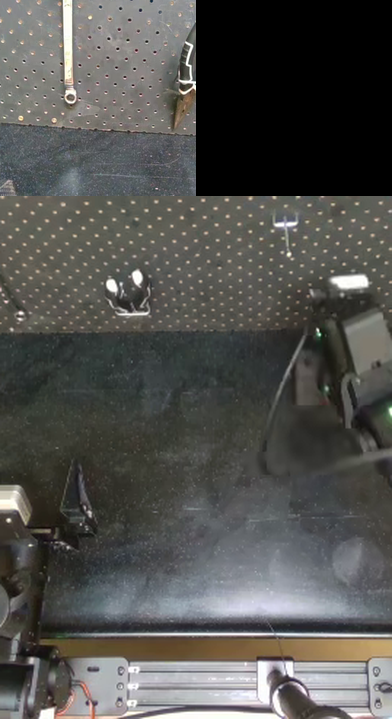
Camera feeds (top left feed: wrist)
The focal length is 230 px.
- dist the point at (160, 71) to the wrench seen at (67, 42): 135 mm
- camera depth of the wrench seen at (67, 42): 324 mm
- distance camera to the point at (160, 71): 332 mm
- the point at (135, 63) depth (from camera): 332 mm
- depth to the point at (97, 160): 320 mm
